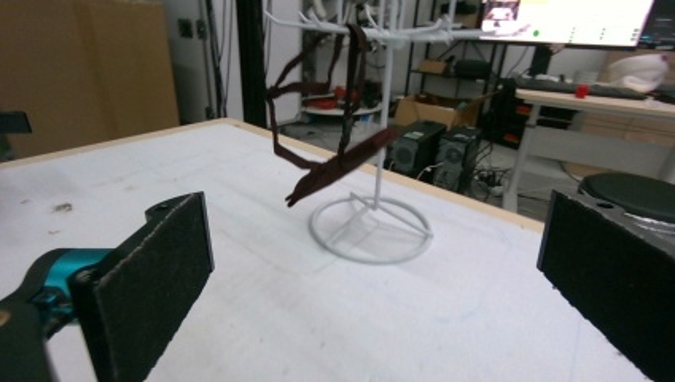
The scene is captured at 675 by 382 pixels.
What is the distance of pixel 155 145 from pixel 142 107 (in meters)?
1.566

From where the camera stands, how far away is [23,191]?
430 mm

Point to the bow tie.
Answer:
(339, 163)

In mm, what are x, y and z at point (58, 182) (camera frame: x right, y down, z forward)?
(-372, -11, 457)

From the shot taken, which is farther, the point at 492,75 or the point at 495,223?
the point at 492,75

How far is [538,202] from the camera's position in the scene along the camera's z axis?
189.4 centimetres

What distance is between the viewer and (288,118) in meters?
2.802

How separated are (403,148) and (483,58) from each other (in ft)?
5.626

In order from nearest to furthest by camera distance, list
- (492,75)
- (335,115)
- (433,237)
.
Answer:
(433,237) → (492,75) → (335,115)

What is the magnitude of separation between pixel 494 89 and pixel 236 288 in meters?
2.797

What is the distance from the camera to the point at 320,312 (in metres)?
0.275

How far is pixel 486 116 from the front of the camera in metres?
2.640

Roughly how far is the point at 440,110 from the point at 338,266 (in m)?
2.408

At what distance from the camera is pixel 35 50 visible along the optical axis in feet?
4.928

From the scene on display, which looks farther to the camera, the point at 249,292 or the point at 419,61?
the point at 419,61

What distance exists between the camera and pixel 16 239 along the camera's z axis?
34.4 cm

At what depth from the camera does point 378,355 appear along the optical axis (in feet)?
0.797

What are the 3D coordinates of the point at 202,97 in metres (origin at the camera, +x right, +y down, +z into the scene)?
(-0.911, -0.629, 2.343)
